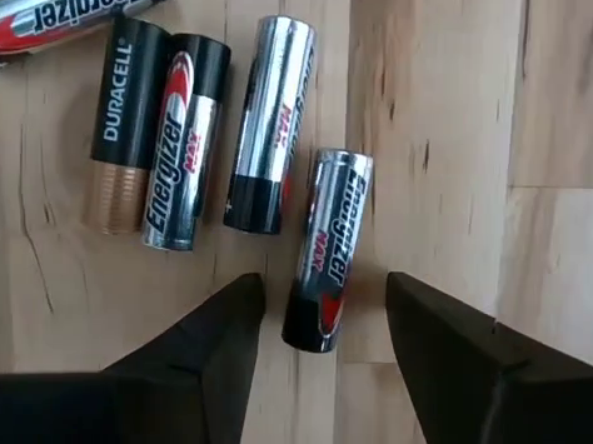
> If the silvery Energizer battery at (342, 169) were shoved sideways into the dark battery at (136, 56), which side of the silvery Energizer battery at (342, 169) would take the hit, left or right, as the camera sees it?
left
> In the camera image, which one lacks the other on its left side: the silvery Energizer battery at (342, 169) or the dark battery at (136, 56)?
the dark battery
